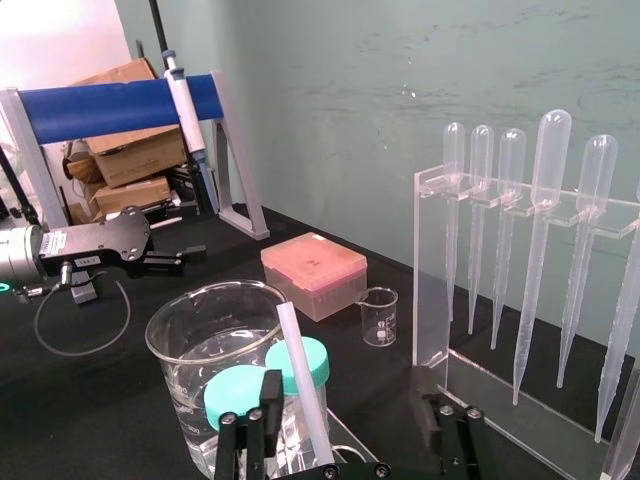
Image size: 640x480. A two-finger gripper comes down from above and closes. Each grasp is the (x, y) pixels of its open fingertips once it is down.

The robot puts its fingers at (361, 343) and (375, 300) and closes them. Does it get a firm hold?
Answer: Yes

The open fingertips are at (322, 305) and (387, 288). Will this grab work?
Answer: No

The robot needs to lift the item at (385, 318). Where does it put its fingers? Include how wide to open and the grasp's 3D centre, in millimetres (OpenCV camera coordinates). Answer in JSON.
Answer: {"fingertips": [[349, 322], [408, 320]], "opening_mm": 60, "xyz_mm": [56, 77, 405]}

